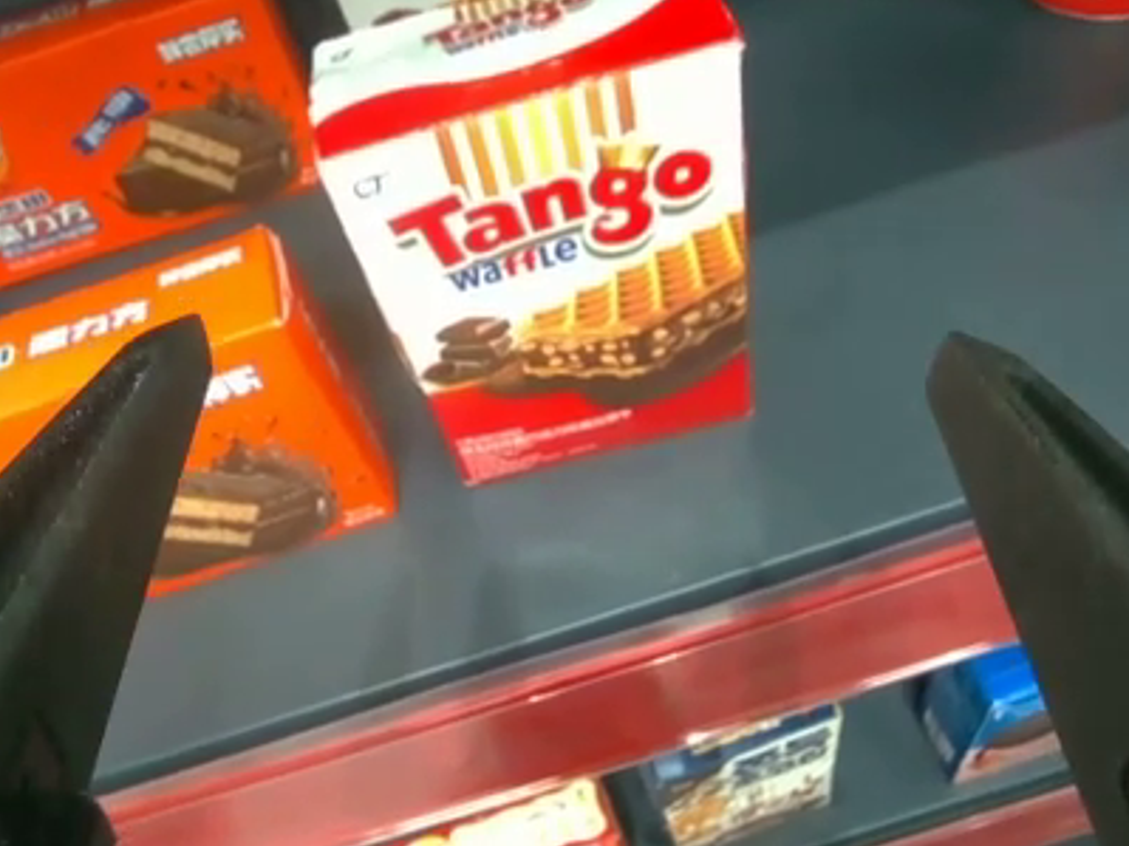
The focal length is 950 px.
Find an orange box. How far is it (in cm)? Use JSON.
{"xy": [83, 128], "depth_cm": 38.2}
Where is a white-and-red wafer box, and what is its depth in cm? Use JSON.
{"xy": [524, 114], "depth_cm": 20.9}
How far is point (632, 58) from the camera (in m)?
0.208
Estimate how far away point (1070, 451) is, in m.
0.101
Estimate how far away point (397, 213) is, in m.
0.224
